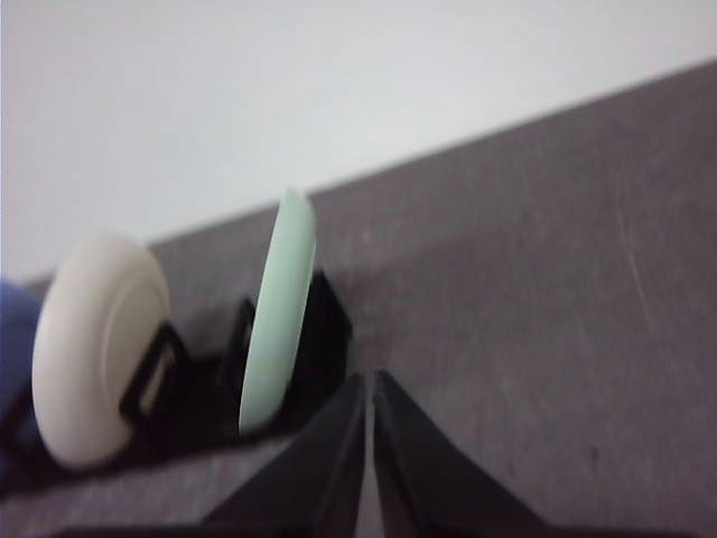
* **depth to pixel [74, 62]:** 27.6 in
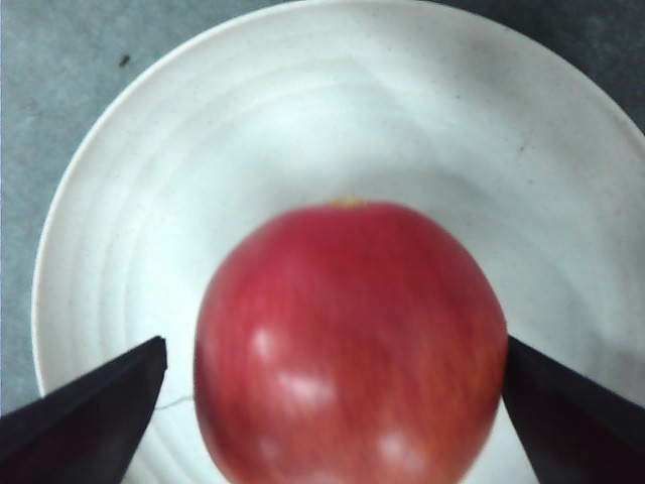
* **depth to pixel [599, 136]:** 5.2 in
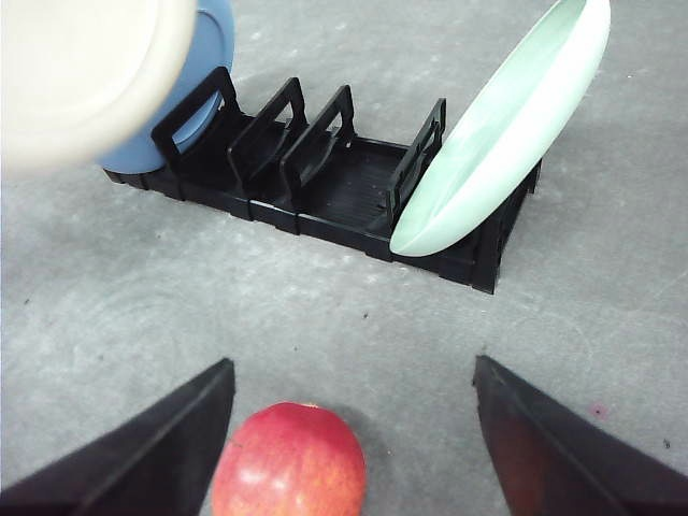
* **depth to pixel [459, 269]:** 13.8 in
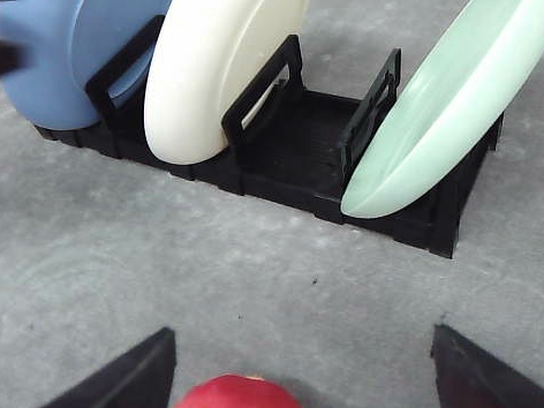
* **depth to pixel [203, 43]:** 12.0 in
